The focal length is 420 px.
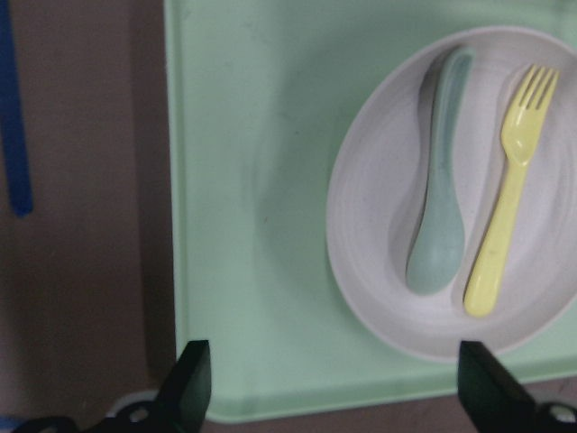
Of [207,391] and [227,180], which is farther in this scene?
[227,180]

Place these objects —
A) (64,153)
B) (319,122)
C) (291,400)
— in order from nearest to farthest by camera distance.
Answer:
(64,153) < (319,122) < (291,400)

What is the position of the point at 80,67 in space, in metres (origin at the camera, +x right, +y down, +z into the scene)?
(-0.098, -0.067, 0.190)

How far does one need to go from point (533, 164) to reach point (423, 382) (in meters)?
0.161

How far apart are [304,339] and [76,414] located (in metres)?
0.129

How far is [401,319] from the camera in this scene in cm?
26.6

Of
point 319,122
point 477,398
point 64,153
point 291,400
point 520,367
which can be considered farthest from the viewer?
point 520,367

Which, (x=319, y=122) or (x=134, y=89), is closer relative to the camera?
(x=134, y=89)

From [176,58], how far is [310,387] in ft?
0.657

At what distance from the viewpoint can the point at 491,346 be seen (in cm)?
28.0

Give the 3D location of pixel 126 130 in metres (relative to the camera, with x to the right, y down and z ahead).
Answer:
(-0.081, -0.041, 0.201)

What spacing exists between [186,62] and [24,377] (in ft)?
0.576

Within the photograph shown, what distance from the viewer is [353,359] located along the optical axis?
0.864 feet

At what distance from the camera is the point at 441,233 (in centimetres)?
26.0

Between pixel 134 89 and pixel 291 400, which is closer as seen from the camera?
pixel 134 89

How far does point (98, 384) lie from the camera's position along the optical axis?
0.223m

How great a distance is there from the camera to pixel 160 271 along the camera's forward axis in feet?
0.720

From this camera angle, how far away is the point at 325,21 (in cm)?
21.5

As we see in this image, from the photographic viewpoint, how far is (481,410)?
12.1 centimetres

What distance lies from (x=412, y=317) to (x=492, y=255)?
6.4 centimetres

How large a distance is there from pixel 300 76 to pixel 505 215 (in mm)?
153

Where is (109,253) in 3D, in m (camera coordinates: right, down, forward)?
(-0.093, 0.018, 0.210)

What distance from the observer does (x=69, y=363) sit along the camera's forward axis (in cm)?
21.7
